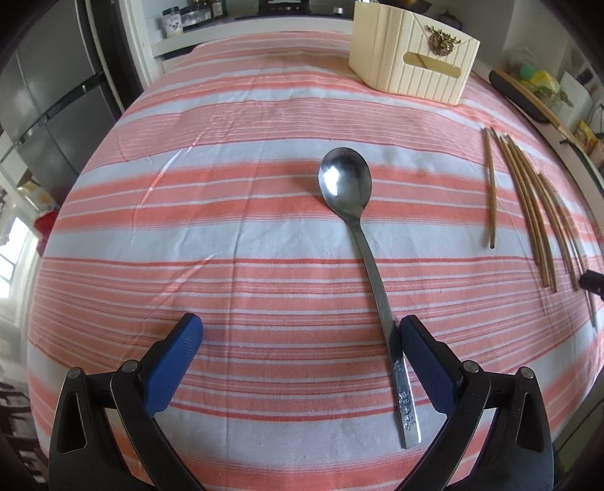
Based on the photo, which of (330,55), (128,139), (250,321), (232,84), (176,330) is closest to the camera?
(176,330)

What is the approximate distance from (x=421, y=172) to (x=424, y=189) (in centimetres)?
2.0

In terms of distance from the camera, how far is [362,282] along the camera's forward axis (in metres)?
0.12

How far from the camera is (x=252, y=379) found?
0.314ft

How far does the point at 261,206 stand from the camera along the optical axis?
0.14 m

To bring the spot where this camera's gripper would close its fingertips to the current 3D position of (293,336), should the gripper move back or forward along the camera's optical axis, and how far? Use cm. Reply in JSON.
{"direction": "back", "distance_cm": 2.4}

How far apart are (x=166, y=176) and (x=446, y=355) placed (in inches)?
8.19

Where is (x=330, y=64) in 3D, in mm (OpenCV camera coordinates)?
(47, -287, 274)

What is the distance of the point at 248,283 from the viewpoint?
0.12m

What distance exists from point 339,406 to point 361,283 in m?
0.06

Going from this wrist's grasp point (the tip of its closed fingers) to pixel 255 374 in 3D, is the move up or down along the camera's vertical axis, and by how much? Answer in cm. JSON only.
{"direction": "down", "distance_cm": 2.3}

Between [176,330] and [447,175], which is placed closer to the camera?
[176,330]

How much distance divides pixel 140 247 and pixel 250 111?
0.16 metres

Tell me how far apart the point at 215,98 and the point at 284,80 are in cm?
8.8

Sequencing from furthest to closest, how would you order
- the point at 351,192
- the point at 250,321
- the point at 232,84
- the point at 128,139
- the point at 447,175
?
the point at 232,84 > the point at 128,139 > the point at 447,175 > the point at 351,192 > the point at 250,321

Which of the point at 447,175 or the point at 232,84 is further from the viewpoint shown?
the point at 232,84

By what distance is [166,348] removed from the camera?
0.07m

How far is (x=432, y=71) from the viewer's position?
0.654 feet

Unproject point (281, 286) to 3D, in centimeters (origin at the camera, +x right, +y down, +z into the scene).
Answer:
(-0.9, 1.9, 11.9)

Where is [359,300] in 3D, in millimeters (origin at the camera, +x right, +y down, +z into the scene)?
(31, 26, 116)

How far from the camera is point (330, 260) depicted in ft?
0.41

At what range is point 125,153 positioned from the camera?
177mm

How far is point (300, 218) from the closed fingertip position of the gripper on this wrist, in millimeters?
54

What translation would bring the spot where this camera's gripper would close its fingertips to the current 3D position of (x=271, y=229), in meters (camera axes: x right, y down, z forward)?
(-0.016, -0.047, 0.005)

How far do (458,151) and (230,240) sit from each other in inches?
9.09

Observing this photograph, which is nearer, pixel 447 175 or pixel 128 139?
pixel 447 175

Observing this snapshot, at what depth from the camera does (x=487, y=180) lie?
0.546 feet
